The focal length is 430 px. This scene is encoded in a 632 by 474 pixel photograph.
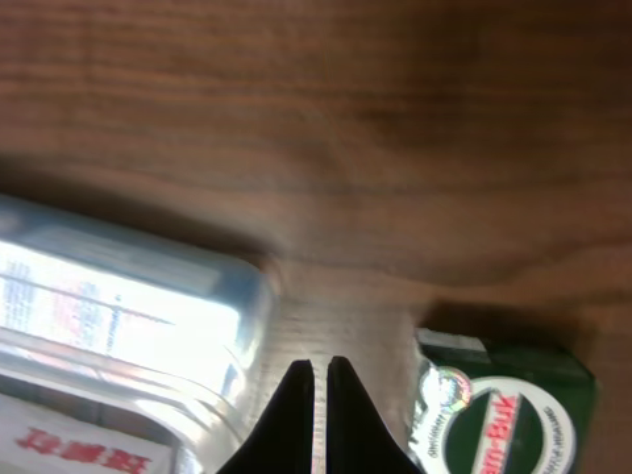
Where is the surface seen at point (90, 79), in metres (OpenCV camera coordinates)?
(-0.086, -0.060, 0.162)

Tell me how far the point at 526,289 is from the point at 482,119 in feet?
0.224

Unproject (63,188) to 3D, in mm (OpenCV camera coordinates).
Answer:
(-103, -20, 174)

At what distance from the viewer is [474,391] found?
15.1 centimetres

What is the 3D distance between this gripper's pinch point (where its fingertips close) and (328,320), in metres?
0.084

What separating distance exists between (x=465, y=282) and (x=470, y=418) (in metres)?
0.050

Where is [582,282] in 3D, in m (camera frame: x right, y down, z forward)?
(0.103, 0.018, 0.164)

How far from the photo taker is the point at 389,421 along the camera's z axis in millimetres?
188

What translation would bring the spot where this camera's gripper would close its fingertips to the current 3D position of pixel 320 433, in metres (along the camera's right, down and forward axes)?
(0.002, 0.055, 0.099)

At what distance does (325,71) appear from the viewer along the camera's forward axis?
153mm

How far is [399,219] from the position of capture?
0.165m

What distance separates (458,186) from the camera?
159 millimetres

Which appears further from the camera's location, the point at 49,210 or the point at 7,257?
the point at 49,210

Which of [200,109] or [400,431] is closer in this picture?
[200,109]

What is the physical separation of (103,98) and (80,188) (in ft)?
0.125

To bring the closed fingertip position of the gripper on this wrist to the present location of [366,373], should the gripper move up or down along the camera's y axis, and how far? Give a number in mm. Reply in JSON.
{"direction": "down", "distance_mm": 24}

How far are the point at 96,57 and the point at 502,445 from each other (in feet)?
0.683

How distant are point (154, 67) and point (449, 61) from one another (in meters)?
0.108

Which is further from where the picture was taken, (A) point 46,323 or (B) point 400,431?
(B) point 400,431

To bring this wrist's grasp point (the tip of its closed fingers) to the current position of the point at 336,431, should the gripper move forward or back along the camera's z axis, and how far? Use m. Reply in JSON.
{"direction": "back", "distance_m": 0.027}

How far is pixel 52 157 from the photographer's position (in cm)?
17.1

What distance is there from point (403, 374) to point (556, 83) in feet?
0.414

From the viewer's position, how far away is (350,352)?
18.1 centimetres

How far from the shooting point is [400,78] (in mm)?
152

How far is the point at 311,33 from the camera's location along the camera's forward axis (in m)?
0.150
